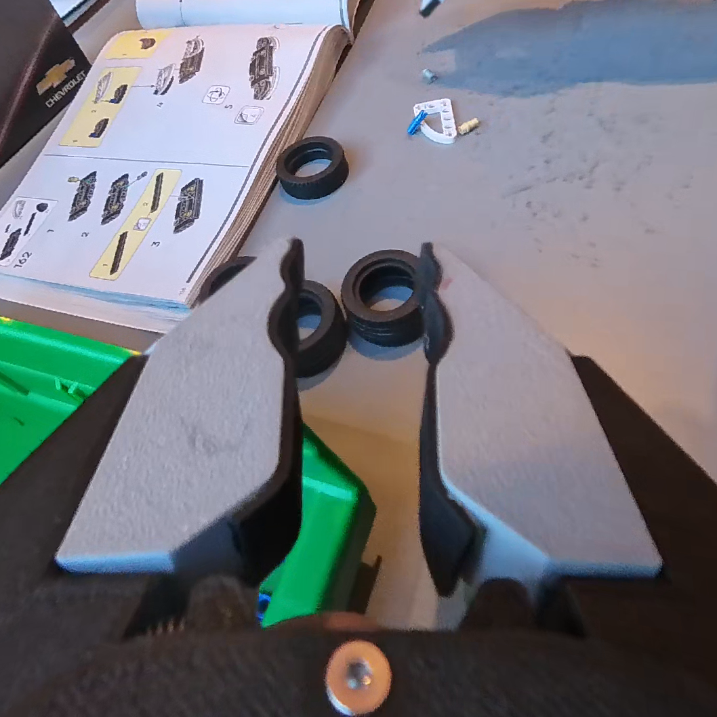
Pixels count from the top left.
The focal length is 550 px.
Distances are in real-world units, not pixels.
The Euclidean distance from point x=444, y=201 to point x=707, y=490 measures 24.6 centimetres.
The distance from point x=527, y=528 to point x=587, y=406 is 2.5 centimetres.
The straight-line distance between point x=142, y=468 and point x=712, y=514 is 7.4 centimetres.
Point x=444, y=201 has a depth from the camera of 29.5 centimetres.
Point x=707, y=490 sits 7.3 centimetres from the camera.
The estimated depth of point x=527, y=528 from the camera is 6.9 centimetres.
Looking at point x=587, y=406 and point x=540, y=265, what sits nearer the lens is point x=587, y=406.
